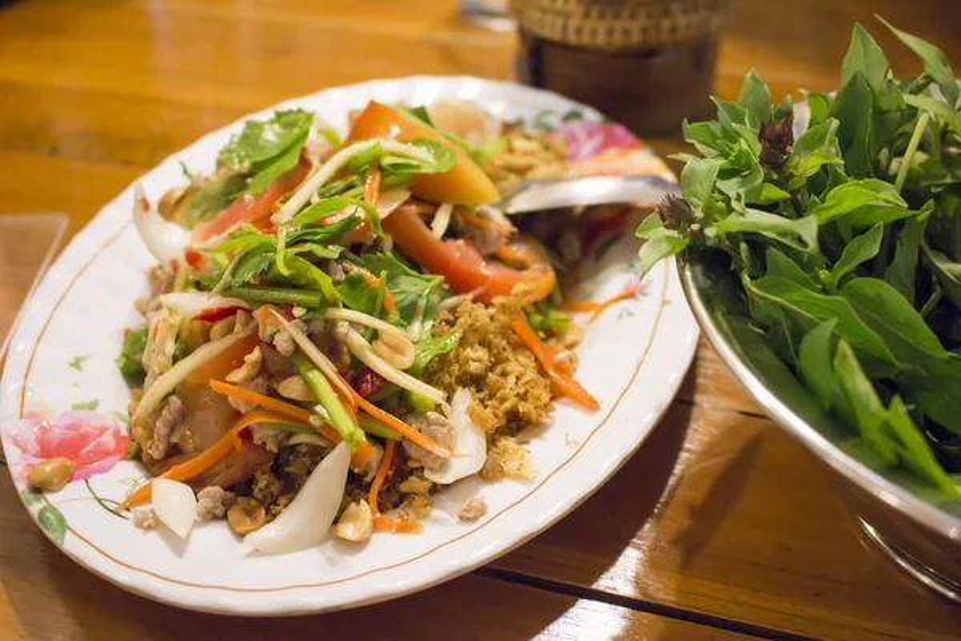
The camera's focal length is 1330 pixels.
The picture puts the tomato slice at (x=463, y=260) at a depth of 49.9 cm.
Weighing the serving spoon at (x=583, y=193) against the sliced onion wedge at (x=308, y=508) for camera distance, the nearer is the sliced onion wedge.
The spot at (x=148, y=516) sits 42.8 cm from the camera.
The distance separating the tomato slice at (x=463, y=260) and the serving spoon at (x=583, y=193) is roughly 6.4 cm.
